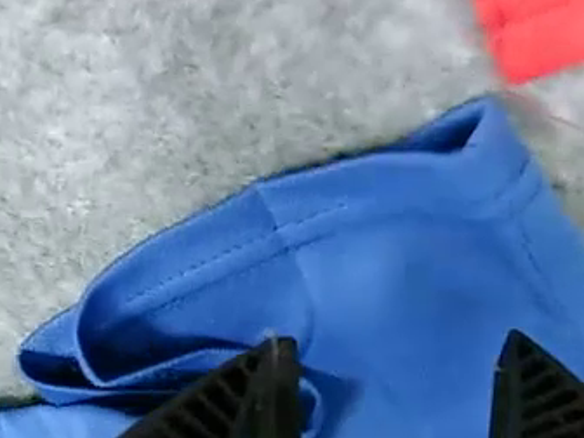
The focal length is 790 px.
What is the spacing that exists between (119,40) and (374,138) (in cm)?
4.6

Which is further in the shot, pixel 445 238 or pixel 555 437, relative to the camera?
pixel 445 238

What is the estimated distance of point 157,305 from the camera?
0.16 metres

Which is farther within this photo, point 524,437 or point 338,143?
point 338,143

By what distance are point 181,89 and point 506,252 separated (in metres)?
0.07

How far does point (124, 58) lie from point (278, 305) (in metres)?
0.06

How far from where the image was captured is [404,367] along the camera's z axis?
163 millimetres

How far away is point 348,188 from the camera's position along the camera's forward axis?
140 mm

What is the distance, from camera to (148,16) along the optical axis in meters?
0.13

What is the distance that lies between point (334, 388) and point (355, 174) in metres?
0.06

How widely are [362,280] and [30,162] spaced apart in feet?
0.22

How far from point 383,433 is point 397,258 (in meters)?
0.06

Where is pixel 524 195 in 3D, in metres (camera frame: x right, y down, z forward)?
(0.039, -0.004, 0.132)

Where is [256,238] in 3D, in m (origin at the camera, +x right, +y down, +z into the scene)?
(-0.007, 0.004, 0.152)

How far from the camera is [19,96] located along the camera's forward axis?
0.475 feet

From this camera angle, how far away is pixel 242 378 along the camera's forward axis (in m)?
0.12

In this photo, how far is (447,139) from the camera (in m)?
0.13

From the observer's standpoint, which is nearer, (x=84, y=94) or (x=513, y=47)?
(x=513, y=47)

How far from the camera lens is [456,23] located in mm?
122

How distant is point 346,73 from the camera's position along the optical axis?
13.1cm

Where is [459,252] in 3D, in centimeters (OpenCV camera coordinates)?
(3.1, 0.6, 14.5)
